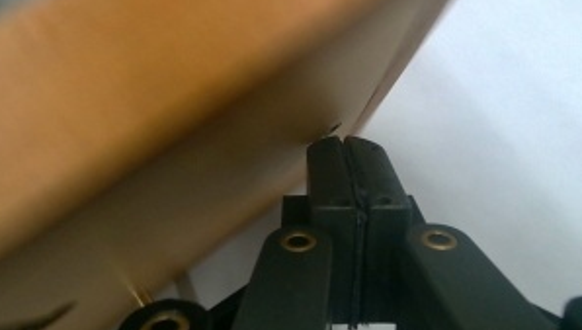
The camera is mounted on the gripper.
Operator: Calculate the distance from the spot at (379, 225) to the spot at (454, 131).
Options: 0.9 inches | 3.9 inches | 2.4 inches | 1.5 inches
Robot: 3.9 inches
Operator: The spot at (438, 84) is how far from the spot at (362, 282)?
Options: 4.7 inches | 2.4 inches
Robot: 4.7 inches
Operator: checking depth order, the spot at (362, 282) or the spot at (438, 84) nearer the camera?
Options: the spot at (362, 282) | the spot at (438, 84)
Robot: the spot at (362, 282)
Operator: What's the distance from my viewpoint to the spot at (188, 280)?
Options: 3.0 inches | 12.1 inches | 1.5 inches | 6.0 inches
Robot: 6.0 inches
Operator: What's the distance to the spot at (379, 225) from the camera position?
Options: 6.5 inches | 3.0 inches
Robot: 3.0 inches
